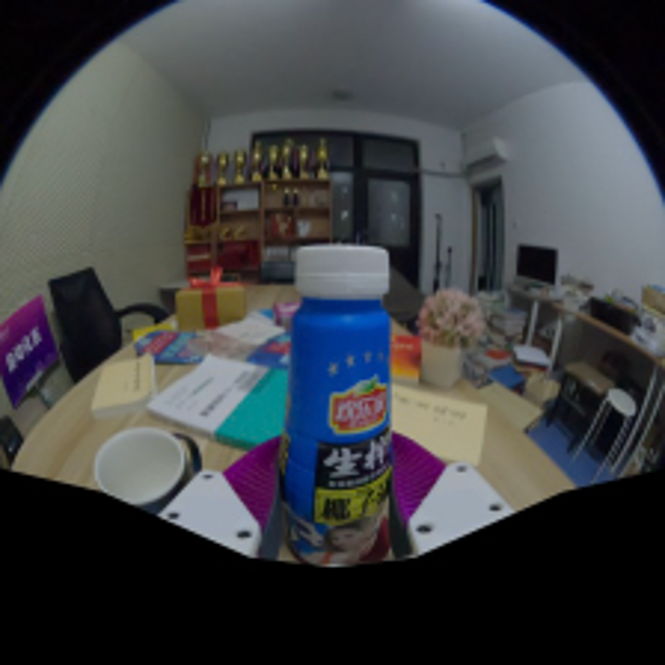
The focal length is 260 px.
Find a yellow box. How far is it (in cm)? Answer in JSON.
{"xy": [197, 307], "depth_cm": 66.3}
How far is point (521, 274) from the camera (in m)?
2.200
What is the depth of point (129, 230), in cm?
156.3
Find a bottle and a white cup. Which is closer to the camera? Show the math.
Bottle: at (336, 452), depth ≈ 9.1 cm
White cup: at (141, 467), depth ≈ 13.5 cm
Compare the depths: 9.1 < 13.5
Answer: bottle
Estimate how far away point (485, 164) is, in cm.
248.2
